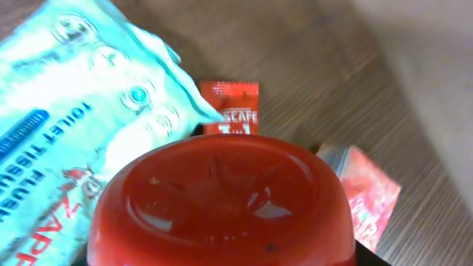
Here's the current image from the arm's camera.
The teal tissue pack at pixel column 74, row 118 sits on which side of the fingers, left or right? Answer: Left.
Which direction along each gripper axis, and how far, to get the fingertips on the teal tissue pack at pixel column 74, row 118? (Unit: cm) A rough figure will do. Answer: Left 6 centimeters, up 4 centimeters, forward 2 centimeters.
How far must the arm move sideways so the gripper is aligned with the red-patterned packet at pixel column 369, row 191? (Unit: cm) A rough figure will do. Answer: Right 8 centimeters.
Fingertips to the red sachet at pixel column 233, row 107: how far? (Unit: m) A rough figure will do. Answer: 0.06 meters.
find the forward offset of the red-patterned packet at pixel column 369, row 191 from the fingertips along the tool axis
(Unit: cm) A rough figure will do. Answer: 4 centimeters.
